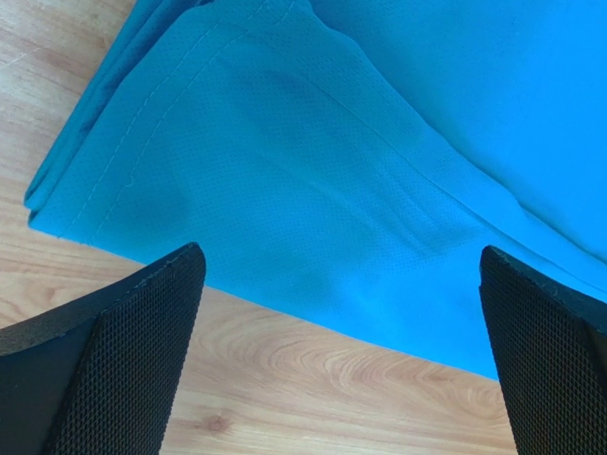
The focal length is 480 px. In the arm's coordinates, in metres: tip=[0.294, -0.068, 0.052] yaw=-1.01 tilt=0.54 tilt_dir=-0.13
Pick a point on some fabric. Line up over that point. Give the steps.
Fabric: pixel (393, 96)
Spot straight below the gripper: (299, 192)
Error right in the picture ≈ 0.035 m
Error up in the picture ≈ 0.037 m
Picture right, in the arm's axes = (cos(yaw), sin(yaw)) = (cos(-1.01), sin(-1.01)) = (0.532, -0.847)
Picture up, in the arm's axes = (-sin(yaw), cos(yaw)) = (0.847, 0.532)
Move = error right × picture right + error up × picture up = 0.035 × (0.532, -0.847) + 0.037 × (0.847, 0.532) = (0.050, -0.010) m
New position = tip + move = (0.294, -0.068) + (0.050, -0.010) = (0.344, -0.078) m
Length of the move = √(0.050² + (-0.010)²) = 0.051 m
Lined up to begin with (within 0.02 m)? 0.051 ≥ 0.02, so no
